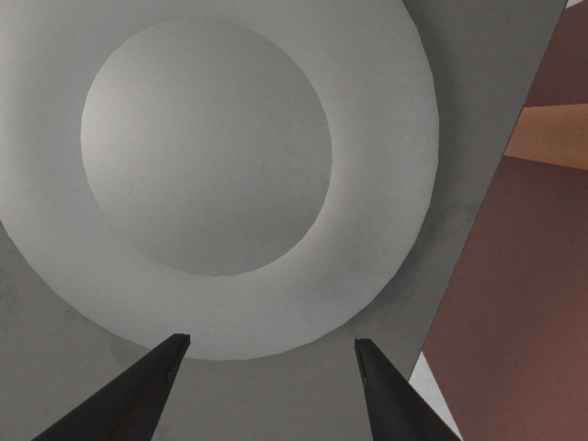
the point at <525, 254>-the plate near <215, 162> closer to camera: the plate near <215, 162>
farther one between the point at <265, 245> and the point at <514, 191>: the point at <514, 191>
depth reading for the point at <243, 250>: 19.6 cm
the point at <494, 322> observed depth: 69.7 cm
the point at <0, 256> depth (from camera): 21.2 cm
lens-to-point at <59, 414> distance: 24.5 cm
